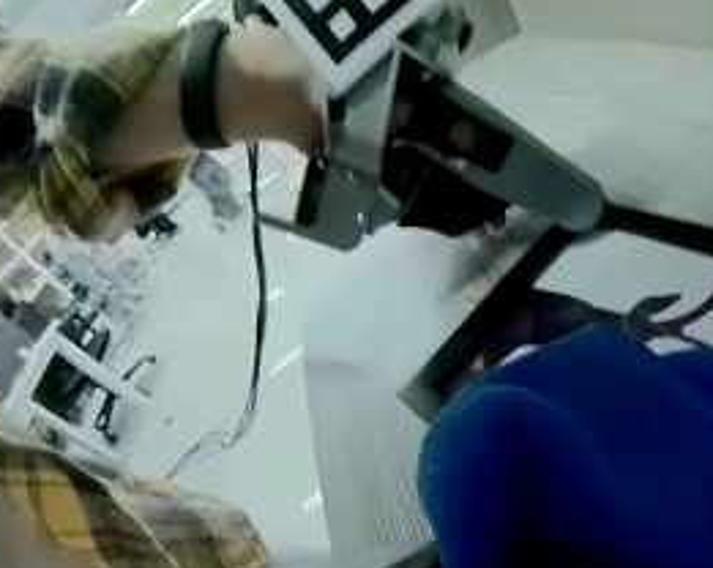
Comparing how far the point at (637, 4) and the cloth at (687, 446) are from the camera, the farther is the point at (637, 4).
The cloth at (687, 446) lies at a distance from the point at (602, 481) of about 2.5 centimeters.
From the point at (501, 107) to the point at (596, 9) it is 19.7 centimeters.
